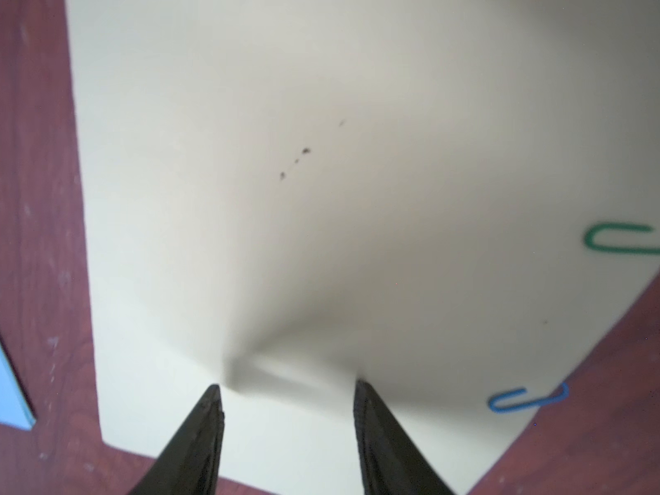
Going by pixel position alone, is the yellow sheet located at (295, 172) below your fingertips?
no
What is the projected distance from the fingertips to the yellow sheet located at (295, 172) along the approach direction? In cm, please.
0.9 cm
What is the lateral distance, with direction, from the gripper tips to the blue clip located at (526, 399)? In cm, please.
7.7 cm to the right
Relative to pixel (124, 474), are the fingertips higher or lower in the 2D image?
higher
